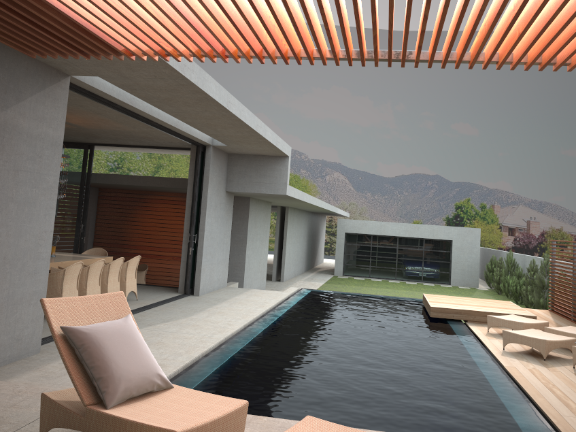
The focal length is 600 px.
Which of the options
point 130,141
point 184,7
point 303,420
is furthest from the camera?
point 130,141

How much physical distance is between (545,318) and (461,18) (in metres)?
11.3

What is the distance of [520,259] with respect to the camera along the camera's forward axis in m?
24.8

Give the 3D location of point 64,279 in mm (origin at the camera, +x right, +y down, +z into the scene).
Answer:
(-3301, 938, 9001)

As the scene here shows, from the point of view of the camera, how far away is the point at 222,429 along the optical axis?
3.54 metres

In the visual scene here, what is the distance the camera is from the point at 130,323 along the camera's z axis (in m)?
4.02

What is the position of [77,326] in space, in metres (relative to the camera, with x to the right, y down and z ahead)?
(-1.27, 0.66, 3.69)

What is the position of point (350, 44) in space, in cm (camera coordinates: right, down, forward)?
(51, -139, 477)

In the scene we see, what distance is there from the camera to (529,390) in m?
7.01

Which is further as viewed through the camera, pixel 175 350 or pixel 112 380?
pixel 175 350

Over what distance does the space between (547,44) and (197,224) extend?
9973mm

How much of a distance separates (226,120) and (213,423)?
6.74m

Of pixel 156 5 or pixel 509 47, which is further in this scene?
pixel 509 47

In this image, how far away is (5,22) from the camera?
4.61 m

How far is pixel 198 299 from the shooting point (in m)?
12.5

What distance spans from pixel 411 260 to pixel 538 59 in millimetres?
25123

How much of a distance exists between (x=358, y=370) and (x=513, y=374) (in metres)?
2.02

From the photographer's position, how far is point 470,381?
7258 mm

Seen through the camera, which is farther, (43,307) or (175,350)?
(175,350)

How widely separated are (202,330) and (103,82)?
12.8 ft

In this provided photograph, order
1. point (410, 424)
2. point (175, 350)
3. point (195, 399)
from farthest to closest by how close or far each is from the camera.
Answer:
1. point (175, 350)
2. point (410, 424)
3. point (195, 399)

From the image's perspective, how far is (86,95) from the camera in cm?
811

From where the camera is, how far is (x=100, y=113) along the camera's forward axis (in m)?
9.80
